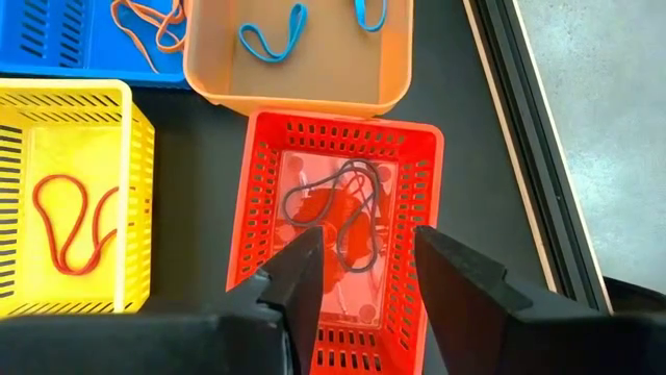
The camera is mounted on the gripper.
Comparing the point at (194,322) with the point at (606,31), the object at greater depth is the point at (606,31).
The estimated depth of the red basket located at (343,129) from the camera is 208 millimeters.
Of the two, the point at (630,135) and the point at (383,70), the farther is the point at (630,135).
In the depth comparison of the point at (113,107) and the point at (578,26), the closer one is the point at (113,107).
The range from the camera to the point at (399,158) is 242 millimeters.
